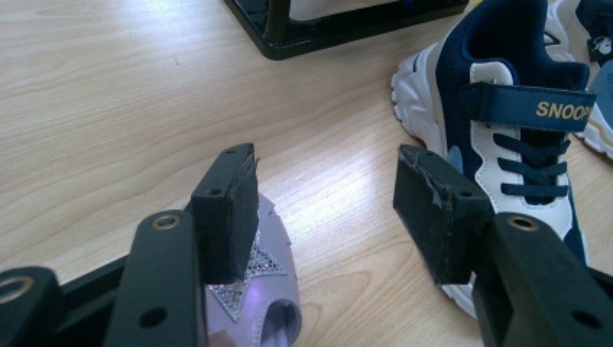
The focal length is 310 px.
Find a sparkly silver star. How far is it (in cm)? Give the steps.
Position in the image: (262, 266)
Edge pixels: (220, 301), (269, 255)
Apparent size = sqrt((269 - 220)^2 + (301 - 255)^2) = 67 px
True size: about 2.8 cm
Depth = focal length * true size / apparent size = 310 * 2.8 / 67 = 13.0 cm
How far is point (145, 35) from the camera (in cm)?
25.7
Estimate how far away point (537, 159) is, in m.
0.170
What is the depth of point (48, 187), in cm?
18.2
